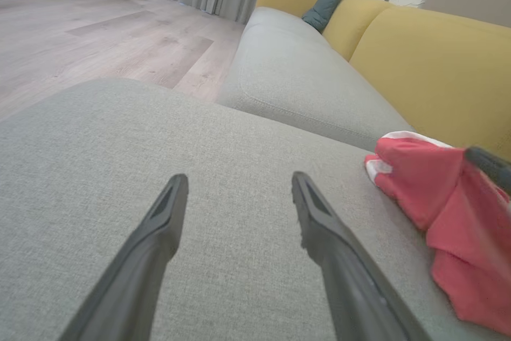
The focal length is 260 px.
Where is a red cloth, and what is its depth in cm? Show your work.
Pixel: (495, 272)
Endpoints: (432, 264), (509, 211)
Size in the image = √((509 − 432)² + (264 − 211)²) = 93 px
True size ≈ 7.9 cm
Distance from the camera = focal length × true size / size in the image = 260 × 7.9 / 93 = 22.1 cm
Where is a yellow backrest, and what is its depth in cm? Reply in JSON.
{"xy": [478, 80], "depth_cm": 65.1}
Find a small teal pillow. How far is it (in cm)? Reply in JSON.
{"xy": [318, 16], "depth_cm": 216.8}
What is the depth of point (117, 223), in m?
0.21
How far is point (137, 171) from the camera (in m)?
0.26
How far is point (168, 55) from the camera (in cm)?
163.0
